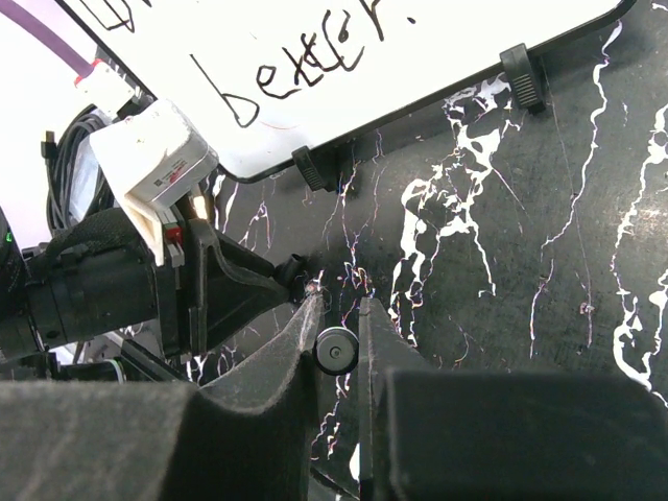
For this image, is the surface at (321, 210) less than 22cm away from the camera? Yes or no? no
